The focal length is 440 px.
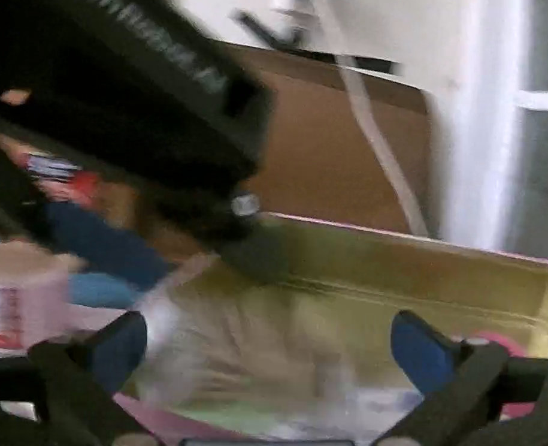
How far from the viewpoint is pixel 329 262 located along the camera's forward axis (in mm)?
398

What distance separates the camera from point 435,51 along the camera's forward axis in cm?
54.5

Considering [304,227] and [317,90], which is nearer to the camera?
[304,227]

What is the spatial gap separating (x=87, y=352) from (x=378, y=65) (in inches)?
21.18

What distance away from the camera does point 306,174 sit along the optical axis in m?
0.522

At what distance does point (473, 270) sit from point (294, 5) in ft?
1.184

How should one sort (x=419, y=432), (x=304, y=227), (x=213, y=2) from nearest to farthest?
(x=419, y=432)
(x=304, y=227)
(x=213, y=2)

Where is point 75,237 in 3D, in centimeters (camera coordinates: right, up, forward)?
(-8.0, -0.6, 16.7)

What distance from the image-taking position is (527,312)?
13.76 inches

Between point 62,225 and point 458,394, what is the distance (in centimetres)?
15.2

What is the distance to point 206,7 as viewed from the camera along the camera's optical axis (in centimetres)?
50.8

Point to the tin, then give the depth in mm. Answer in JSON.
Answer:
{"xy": [459, 270], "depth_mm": 371}

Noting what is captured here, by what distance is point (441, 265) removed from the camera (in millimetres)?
375

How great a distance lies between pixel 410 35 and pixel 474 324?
0.381m

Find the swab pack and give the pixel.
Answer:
(231, 353)

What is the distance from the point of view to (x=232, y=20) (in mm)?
515

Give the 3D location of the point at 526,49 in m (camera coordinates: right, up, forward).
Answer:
(0.322, 0.219, 0.473)

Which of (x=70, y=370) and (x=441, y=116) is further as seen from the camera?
(x=441, y=116)

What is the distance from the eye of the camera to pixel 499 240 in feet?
1.726
